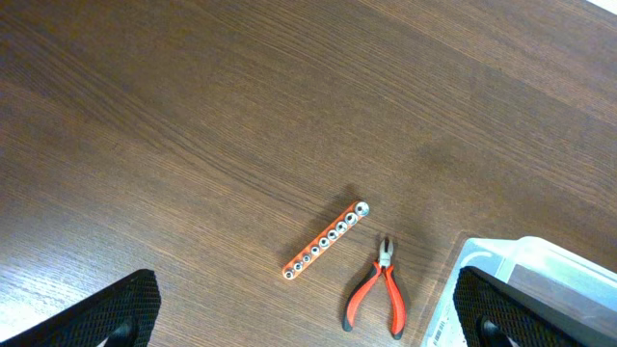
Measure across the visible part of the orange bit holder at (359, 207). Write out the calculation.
Physical size ≈ 12.4 cm
Edges: (284, 278), (365, 203)
Apparent size = √((365 - 284)² + (278 - 203)²) = 110 px
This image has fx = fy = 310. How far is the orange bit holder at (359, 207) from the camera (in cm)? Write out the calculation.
Distance = focal length × physical size / apparent size = 310 × 12.4 / 110 = 34.9 cm
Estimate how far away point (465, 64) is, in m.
0.398
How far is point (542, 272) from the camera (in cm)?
37.6
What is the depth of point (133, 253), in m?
0.345
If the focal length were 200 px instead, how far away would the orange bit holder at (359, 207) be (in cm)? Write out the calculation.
Distance = focal length × physical size / apparent size = 200 × 12.4 / 110 = 22.5 cm
